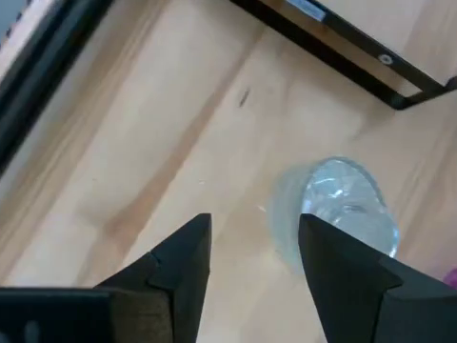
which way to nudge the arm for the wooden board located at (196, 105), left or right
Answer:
Left.
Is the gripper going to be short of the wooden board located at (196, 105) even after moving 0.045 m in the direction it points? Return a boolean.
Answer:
true
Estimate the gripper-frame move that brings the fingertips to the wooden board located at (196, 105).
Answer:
0.034 m left, 0.028 m up and 0.111 m forward.
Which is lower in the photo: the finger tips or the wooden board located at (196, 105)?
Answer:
The finger tips.
